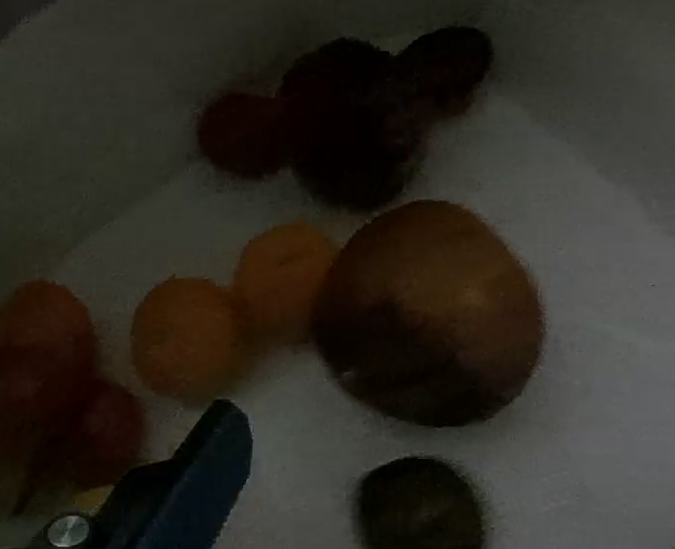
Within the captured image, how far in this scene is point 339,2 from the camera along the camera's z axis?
24.1 centimetres

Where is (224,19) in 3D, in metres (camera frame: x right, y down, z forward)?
(-0.048, -0.098, 0.219)

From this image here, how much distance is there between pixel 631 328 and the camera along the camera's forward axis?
0.655 ft

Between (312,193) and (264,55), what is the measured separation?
0.065 m

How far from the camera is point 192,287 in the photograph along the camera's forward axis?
20.4 cm

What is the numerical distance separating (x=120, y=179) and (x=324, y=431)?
136mm

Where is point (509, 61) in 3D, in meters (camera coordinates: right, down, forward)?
(0.069, -0.088, 0.230)

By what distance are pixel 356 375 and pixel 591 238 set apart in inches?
4.40

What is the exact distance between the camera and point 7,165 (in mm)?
206

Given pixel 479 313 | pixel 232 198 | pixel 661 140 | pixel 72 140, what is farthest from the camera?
pixel 232 198

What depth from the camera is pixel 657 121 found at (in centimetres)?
18.3

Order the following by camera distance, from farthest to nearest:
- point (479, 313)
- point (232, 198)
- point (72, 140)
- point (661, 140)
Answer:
point (232, 198) > point (72, 140) > point (661, 140) > point (479, 313)

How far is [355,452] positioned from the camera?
0.655ft

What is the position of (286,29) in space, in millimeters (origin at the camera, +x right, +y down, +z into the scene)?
(-25, -102, 239)

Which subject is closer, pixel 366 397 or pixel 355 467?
pixel 366 397

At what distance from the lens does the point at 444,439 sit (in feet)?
0.645

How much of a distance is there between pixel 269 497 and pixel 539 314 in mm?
110

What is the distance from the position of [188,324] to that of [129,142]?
8.8 cm

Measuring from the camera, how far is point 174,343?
0.197m

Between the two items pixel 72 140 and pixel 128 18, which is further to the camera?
pixel 72 140

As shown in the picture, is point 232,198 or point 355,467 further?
point 232,198

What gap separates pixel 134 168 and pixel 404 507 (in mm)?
173

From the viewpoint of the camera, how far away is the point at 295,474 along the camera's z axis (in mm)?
200
